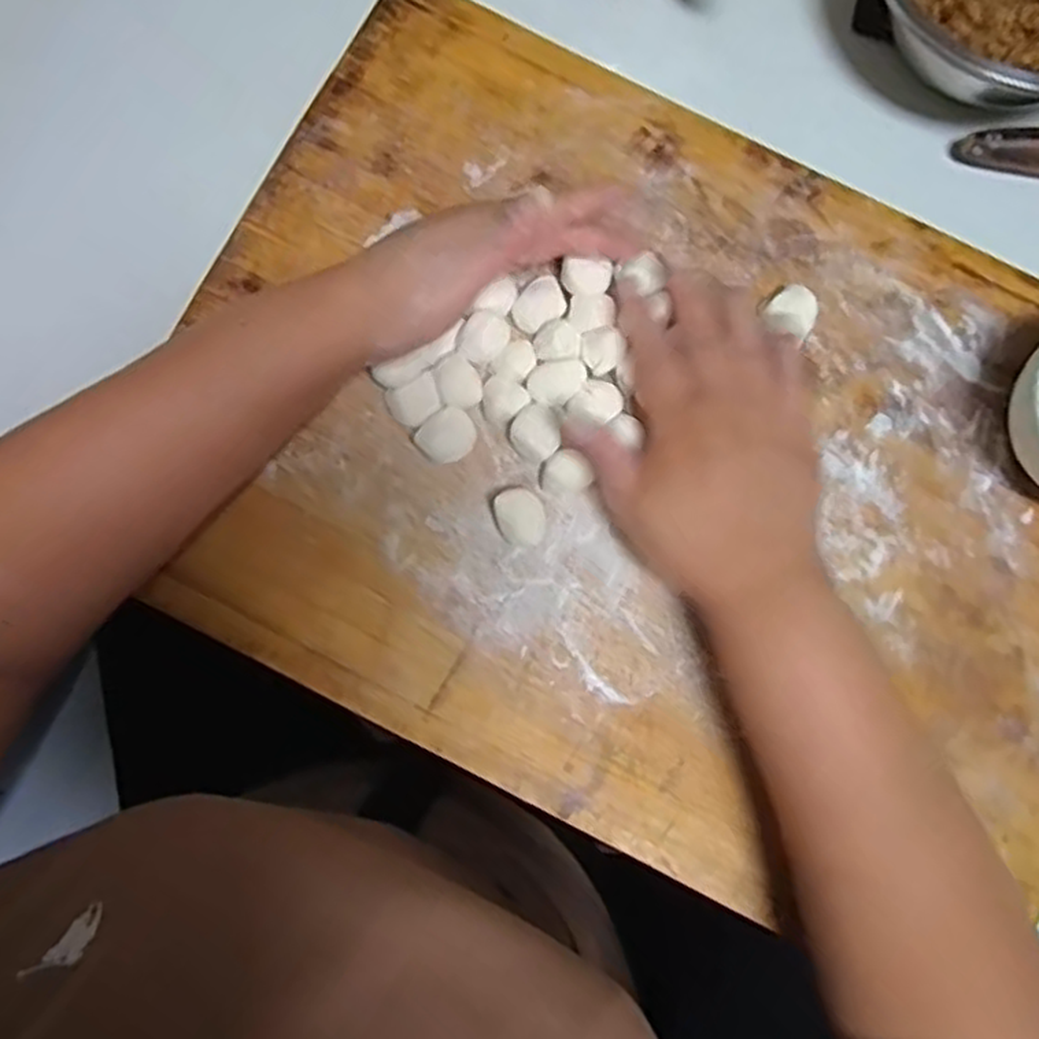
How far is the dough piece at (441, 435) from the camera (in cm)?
40.2
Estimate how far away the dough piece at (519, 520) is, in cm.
39.7
